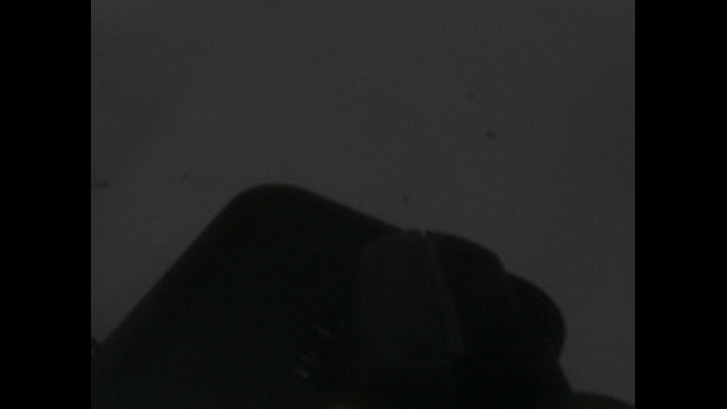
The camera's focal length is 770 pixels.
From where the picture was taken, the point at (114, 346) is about 4.2 inches away.
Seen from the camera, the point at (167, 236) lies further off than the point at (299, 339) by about 3.6 inches.
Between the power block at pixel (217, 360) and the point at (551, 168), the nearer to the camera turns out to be the power block at pixel (217, 360).
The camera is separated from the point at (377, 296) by 3.5 inches.
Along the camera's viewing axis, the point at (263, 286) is 4.6 inches out.
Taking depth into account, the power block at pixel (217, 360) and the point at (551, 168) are 6.5 inches apart.
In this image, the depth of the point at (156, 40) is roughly 10.4 inches.
